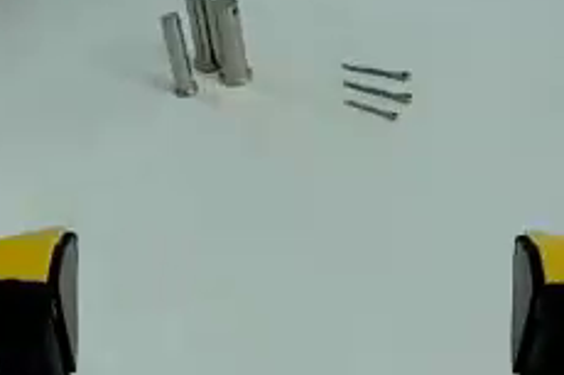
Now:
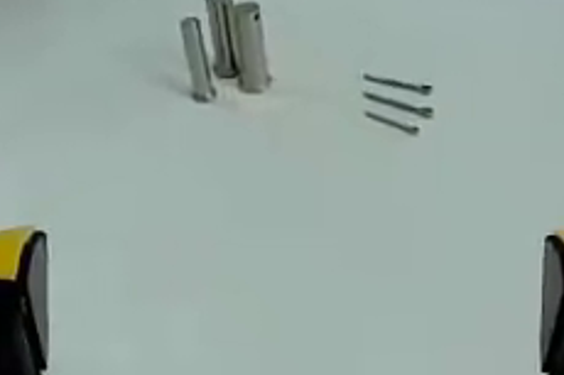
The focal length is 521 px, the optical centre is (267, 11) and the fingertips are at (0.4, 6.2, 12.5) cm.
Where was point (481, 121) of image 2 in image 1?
[458, 109]
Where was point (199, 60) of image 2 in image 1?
[180, 55]
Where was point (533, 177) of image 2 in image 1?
[509, 166]
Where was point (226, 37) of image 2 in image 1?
[206, 32]
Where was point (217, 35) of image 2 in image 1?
[196, 30]
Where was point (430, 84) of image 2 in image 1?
[408, 71]
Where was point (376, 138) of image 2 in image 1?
[356, 128]
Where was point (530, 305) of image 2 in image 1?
[510, 293]
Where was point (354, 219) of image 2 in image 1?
[338, 206]
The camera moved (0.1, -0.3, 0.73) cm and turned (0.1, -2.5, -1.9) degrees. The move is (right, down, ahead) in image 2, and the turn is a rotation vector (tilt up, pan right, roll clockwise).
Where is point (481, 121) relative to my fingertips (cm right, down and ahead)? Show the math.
In image 1: (458, 109)
Lens distortion: too large to triangulate
Estimated depth ≈ 31.8 cm
Right of the camera ≈ 14.2 cm
Down from the camera ≈ 7.2 cm
From the fingertips = (right, down, depth) − fingertips = (14.2, 7.2, 31.8) − (0.4, 6.2, 12.5) = (13.8, 1.0, 19.3) cm
If I closed now, would that point be between the fingertips? no
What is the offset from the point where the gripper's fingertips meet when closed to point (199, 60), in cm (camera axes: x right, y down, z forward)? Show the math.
In image 1: (180, 55)
Lens distortion: small
Without the rotation = (180, 55) rotated by (-0.1, 2.5, 1.9) degrees = (202, 53)
Disparity in y = 53 − 60 = -7 px, too small to triangulate
Estimated depth ≈ 36.9 cm
Right of the camera = (x − centre x) × depth ÷ focal length = (199 − 267) × 36.9 ÷ 521 = -4.8 cm
Down from the camera = (y − centre y) × depth ÷ focal length = (60 − 11) × 36.9 ÷ 521 = 3.5 cm
From the fingertips = (right, down, depth) − fingertips = (-4.8, 3.5, 36.9) − (0.4, 6.2, 12.5) = (-5.2, -2.7, 24.4) cm
If I closed now, would that point be between the fingertips? no
